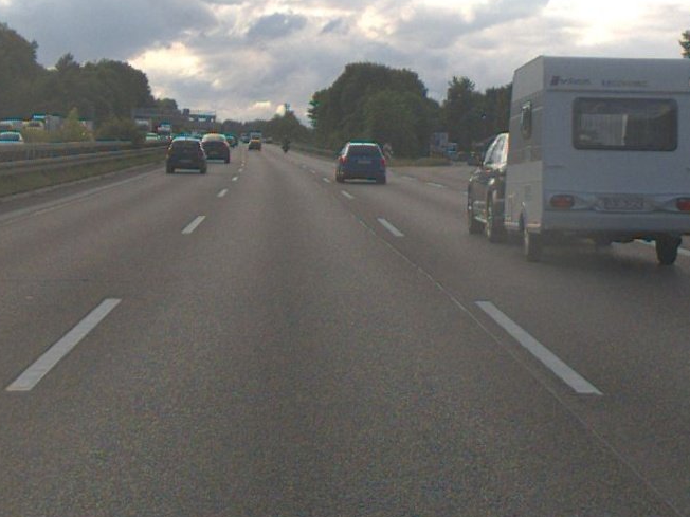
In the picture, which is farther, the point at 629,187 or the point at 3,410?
the point at 629,187

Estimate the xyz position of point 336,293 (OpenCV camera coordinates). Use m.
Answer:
(-0.09, 0.33, 17.30)

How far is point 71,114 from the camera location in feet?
231

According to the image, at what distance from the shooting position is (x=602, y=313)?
1549 cm

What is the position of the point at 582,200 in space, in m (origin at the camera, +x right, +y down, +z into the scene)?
(2.66, -0.62, 19.21)

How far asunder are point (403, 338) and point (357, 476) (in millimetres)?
5430

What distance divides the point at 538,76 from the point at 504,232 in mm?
4301

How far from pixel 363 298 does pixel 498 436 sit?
7.57m

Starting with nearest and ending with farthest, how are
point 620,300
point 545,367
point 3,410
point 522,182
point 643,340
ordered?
point 3,410 < point 545,367 < point 643,340 < point 620,300 < point 522,182

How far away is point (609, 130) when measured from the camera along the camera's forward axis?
1960 cm

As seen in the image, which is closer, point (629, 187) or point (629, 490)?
point (629, 490)

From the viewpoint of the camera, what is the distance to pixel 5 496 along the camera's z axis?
24.2ft

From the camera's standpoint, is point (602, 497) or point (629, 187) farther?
point (629, 187)

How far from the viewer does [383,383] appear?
1094 centimetres

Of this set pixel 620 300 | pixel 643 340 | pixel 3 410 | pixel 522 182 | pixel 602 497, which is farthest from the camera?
pixel 522 182

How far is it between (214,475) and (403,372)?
3.78 m

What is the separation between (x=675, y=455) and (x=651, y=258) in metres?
14.9

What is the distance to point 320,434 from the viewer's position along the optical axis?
9.03 meters

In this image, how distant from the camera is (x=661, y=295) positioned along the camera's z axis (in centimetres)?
1743

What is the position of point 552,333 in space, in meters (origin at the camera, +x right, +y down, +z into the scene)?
(1.68, 0.57, 13.87)

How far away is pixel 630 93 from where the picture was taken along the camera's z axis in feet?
63.8

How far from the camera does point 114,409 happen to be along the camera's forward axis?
976cm

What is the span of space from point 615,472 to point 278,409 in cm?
239
